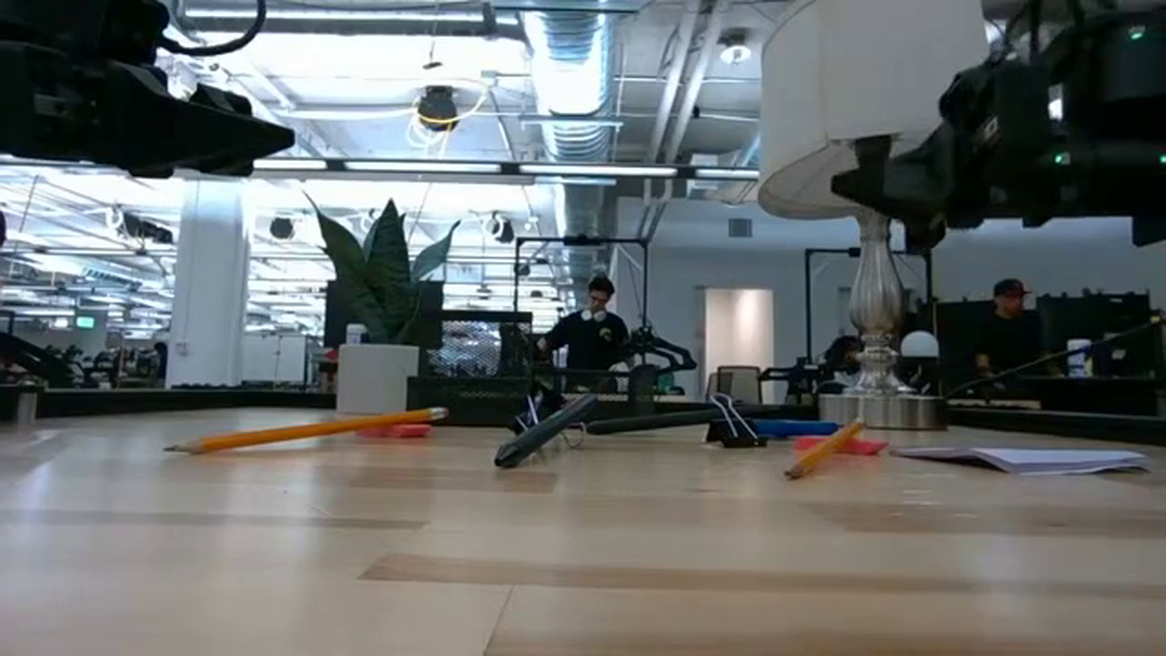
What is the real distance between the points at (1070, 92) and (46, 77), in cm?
63.3
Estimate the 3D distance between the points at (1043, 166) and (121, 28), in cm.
59.1
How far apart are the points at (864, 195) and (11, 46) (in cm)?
49.9
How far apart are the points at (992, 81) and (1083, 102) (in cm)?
11.2
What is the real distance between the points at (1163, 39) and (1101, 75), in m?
0.043
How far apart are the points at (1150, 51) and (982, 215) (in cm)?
13.8
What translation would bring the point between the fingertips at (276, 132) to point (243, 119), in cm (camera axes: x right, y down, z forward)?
-0.9, -0.1, -2.1
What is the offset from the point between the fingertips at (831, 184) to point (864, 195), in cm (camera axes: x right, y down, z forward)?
1.7, 1.1, -1.5
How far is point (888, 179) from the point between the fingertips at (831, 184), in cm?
3.8
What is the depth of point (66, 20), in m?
0.349
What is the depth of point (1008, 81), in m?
0.340
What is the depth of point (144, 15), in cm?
37.7
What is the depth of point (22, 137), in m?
0.295
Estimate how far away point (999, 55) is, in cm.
39.5
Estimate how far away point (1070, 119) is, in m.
0.426
